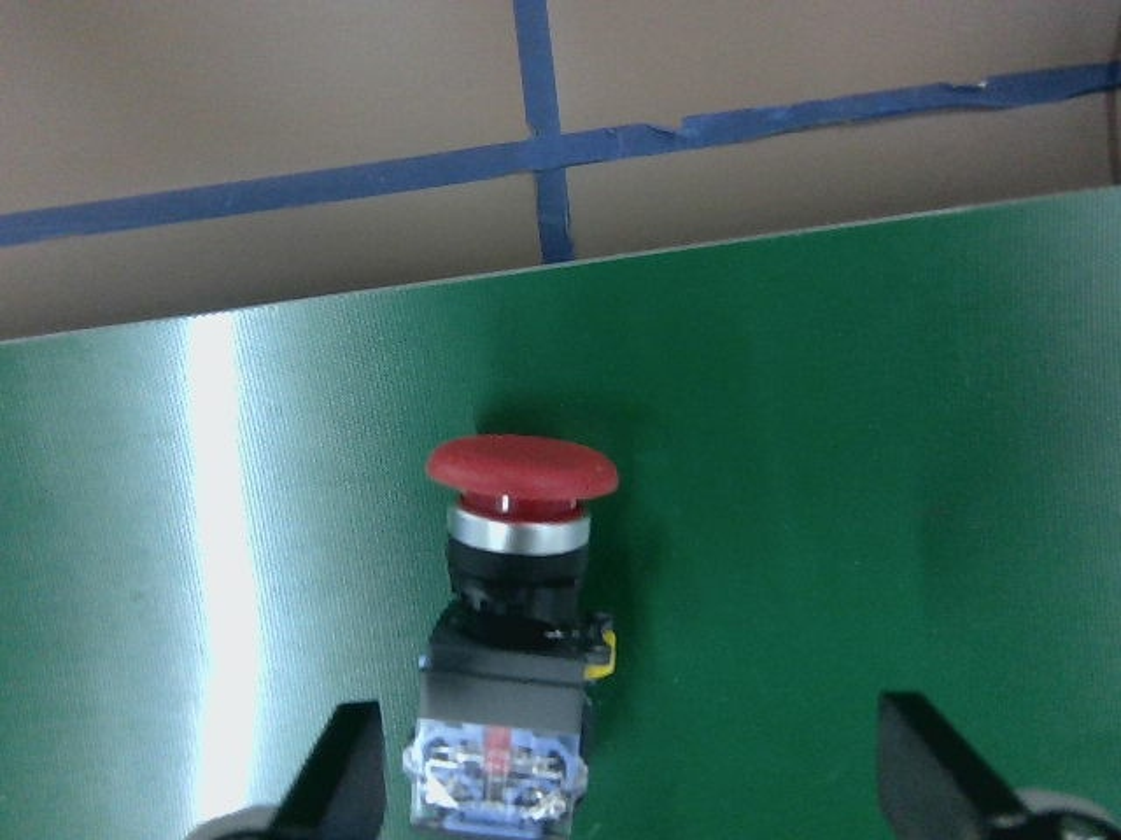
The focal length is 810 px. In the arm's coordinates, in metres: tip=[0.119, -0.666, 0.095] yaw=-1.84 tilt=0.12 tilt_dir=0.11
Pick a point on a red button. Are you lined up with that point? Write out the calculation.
Red button: at (512, 476)
Going straight down, the gripper lands at: (621, 669)
Gap right in the image ≈ -0.020 m
Gap up in the image ≈ 0.047 m
Image right, in the arm's axes = (cos(yaw), sin(yaw)) = (cos(-1.84), sin(-1.84)) = (-0.266, -0.964)
Image up, in the arm's axes = (-sin(yaw), cos(yaw)) = (0.964, -0.266)
Move = gap right × image right + gap up × image up = -0.020 × (-0.266, -0.964) + 0.047 × (0.964, -0.266) = (0.051, 0.007) m
New position = tip + move = (0.119, -0.666) + (0.051, 0.007) = (0.170, -0.659) m
Distance to move = √(0.051² + 0.007²) = 0.051 m
Lined up (within 0.02 m)? 0.051 ≥ 0.02, so no
